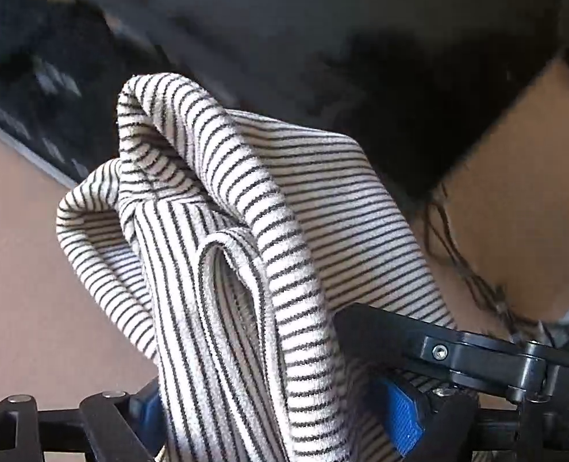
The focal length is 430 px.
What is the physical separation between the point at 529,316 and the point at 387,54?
0.474 m

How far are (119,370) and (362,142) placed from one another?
222mm

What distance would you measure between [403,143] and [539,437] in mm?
255

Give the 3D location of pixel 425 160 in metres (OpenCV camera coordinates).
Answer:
(0.102, -0.053, 0.301)

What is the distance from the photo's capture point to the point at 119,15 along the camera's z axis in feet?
0.951

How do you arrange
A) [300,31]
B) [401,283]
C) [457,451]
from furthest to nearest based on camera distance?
[300,31], [401,283], [457,451]

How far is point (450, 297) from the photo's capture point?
49.0cm

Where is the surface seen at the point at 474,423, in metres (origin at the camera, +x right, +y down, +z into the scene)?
(0.044, 0.043, 0.084)

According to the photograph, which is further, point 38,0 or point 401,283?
point 38,0

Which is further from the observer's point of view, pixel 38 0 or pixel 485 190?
pixel 485 190

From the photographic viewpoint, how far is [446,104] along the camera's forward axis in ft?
0.921

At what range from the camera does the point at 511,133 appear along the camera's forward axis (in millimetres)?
456

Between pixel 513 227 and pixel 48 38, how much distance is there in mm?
556

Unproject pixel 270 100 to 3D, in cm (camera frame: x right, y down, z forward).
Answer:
(-1.0, -9.5, 30.5)

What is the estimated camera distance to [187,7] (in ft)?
0.927

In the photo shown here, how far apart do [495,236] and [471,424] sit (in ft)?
1.638

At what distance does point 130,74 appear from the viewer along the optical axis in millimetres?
306

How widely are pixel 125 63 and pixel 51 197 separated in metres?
0.128

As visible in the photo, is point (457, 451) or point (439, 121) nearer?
point (457, 451)

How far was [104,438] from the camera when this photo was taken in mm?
73

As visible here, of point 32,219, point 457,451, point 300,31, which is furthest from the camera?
point 300,31

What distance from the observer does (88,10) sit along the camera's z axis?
12.52 inches

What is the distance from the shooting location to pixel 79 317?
212 millimetres
